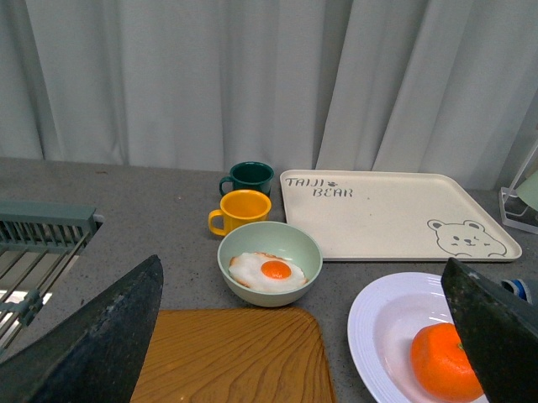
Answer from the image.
<question>Moving forward 50 cm along where it's aimed, does the hand stay short of the plate at pixel (x=398, y=304)?</question>
<answer>no</answer>
<question>Based on the hand-eye camera, up or down to aim at the plate at pixel (x=398, y=304)?</question>
<answer>down</answer>
<question>can u tell if the plate at pixel (x=398, y=304) is left or right of gripper</question>
<answer>right</answer>
